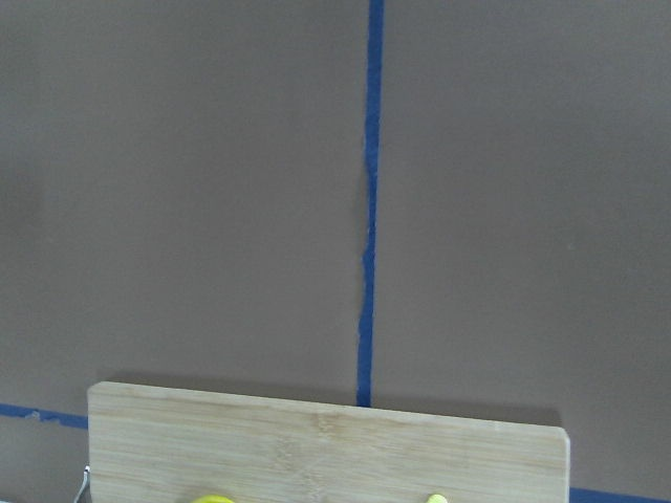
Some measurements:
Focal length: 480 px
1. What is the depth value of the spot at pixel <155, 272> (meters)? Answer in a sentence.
The depth of the spot at pixel <155, 272> is 0.366 meters.
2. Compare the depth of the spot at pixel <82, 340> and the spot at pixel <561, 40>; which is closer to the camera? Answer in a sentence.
Between the spot at pixel <82, 340> and the spot at pixel <561, 40>, the one closer to the camera is the spot at pixel <561, 40>.
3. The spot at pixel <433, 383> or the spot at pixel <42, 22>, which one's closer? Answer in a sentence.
For the spot at pixel <42, 22> versus the spot at pixel <433, 383>, closer to the camera is the spot at pixel <433, 383>.
